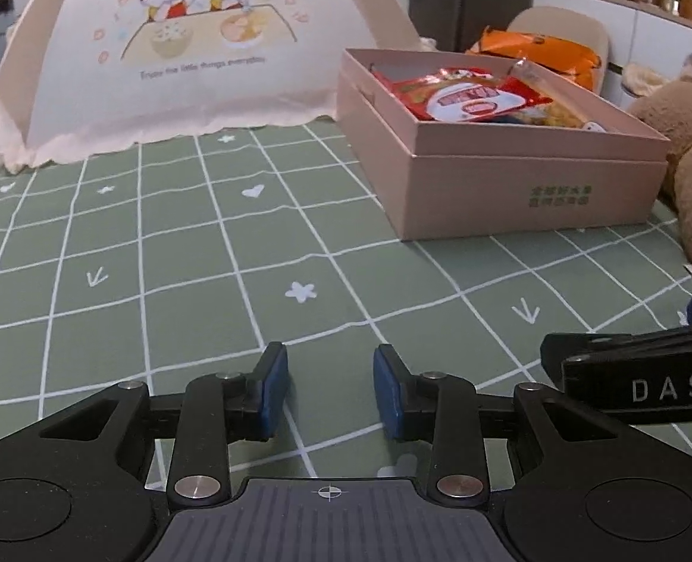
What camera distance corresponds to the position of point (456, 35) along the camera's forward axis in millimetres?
1576

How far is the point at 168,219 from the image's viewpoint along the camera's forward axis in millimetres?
249

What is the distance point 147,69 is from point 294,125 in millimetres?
149

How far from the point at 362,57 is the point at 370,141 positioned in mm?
120

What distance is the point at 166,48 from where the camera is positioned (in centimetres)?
34.7

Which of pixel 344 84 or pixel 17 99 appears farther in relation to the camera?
pixel 17 99

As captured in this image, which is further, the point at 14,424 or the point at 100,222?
the point at 100,222

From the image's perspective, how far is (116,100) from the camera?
340 millimetres

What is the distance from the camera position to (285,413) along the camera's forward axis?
0.156 meters

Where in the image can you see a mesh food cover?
(196, 30)

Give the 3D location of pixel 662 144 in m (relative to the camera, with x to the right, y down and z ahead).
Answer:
(0.214, -0.086, 0.233)

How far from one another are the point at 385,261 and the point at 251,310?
0.074m

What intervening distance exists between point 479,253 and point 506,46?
29.2 centimetres

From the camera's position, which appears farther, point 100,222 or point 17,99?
point 17,99

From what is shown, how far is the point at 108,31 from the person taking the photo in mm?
327

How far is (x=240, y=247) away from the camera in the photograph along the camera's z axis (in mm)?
231

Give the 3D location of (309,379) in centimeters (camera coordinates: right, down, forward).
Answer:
(-1.4, 3.8, 16.8)

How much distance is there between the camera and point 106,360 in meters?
0.167
